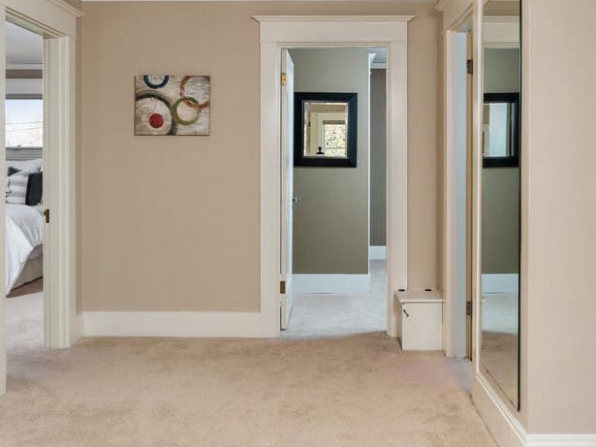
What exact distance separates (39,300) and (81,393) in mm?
2611

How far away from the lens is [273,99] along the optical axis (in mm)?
4685

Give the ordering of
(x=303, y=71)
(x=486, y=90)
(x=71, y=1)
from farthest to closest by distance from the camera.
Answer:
(x=303, y=71) → (x=71, y=1) → (x=486, y=90)

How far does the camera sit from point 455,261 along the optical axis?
426 cm

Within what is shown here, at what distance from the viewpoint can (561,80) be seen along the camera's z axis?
8.22ft

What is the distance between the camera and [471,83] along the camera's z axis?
3827 millimetres

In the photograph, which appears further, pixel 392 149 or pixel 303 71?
pixel 303 71

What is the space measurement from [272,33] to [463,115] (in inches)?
56.9

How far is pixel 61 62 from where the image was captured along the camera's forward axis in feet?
14.4

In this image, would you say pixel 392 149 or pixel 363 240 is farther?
pixel 363 240

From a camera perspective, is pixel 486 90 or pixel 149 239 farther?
pixel 149 239

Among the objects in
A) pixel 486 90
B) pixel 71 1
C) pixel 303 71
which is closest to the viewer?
pixel 486 90

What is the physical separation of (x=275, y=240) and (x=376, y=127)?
3534mm

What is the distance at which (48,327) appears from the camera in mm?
4642

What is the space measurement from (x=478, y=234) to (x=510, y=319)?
539mm

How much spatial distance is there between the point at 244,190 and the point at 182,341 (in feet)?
3.55

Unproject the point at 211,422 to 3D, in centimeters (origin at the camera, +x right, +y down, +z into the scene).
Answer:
(-39, 90, 332)

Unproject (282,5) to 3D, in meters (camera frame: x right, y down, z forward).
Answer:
(-0.10, -1.50, 4.62)

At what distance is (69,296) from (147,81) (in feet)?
4.93

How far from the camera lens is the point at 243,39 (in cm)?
466

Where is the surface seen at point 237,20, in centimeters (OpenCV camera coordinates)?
(-41, -139, 465)

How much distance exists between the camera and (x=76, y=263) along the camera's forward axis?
4.69m

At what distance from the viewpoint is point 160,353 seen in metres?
4.46
